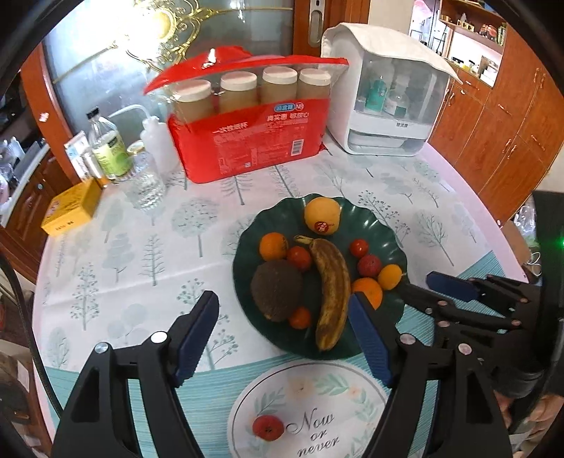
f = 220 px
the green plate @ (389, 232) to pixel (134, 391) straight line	17 inches.
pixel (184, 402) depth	8 inches.
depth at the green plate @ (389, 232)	12 inches.
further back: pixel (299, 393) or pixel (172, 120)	Pixel (172, 120).
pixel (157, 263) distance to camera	12 inches.
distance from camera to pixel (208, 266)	12 inches.
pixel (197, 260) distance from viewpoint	12 inches.
